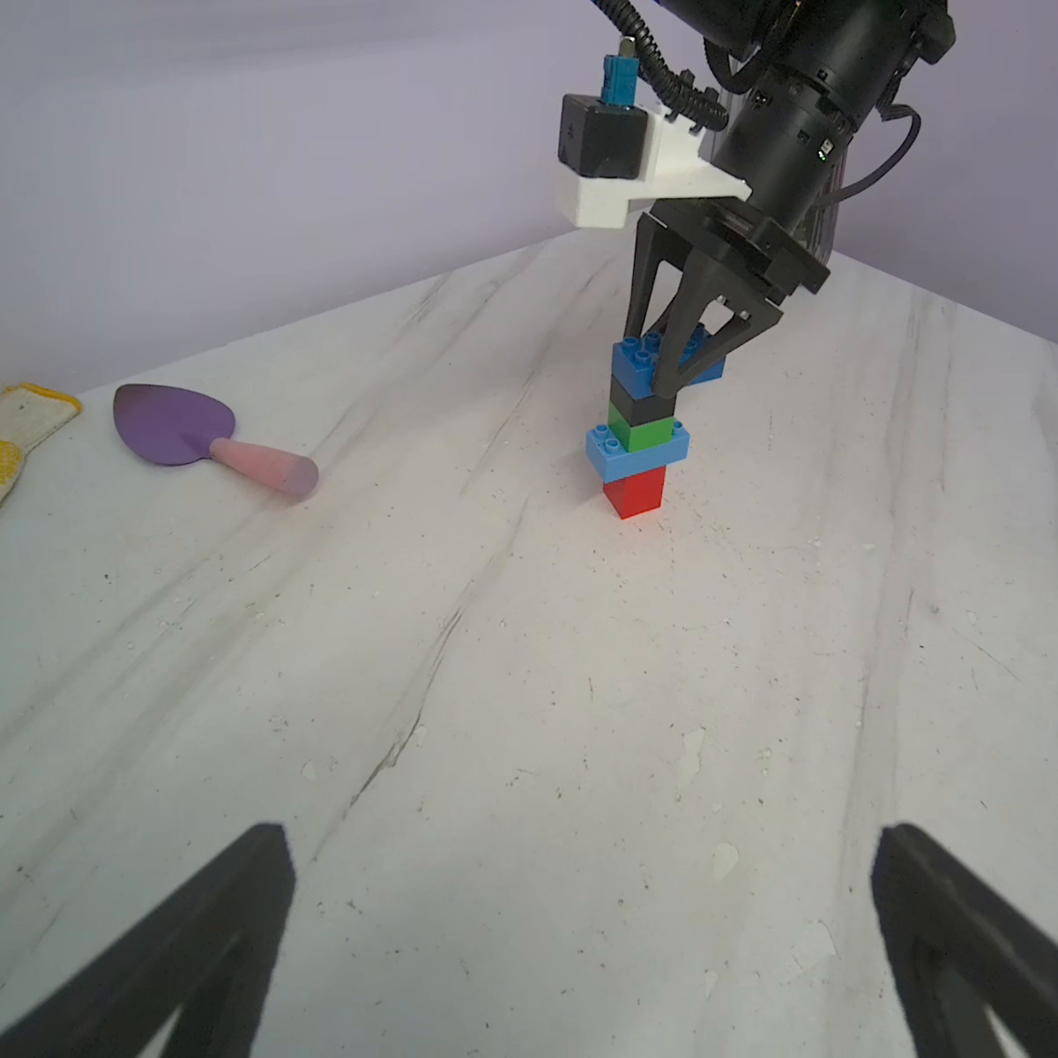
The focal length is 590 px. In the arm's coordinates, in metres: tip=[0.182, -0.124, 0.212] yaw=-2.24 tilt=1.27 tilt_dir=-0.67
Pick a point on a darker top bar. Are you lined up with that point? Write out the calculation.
Darker top bar: pixel (634, 358)
Spot straight below the gripper: (584, 1047)
Error right in the image ≈ 0.025 m
Error up in the image ≈ 0.290 m
Image right, in the arm's axes = (cos(yaw), sin(yaw)) = (cos(-2.24), sin(-2.24)) = (-0.620, -0.784)
Image up, in the arm's axes = (-sin(yaw), cos(yaw)) = (0.784, -0.620)
Move = error right × image right + error up × image up = 0.025 × (-0.620, -0.784) + 0.290 × (0.784, -0.620) = (0.212, -0.199) m
Target = tip + move = (0.182, -0.124) + (0.212, -0.199) = (0.394, -0.323) m
Distance to move = √(0.212² + (-0.199)²) = 0.291 m
Lined up (within 0.02 m)? 0.291 ≥ 0.02, so no
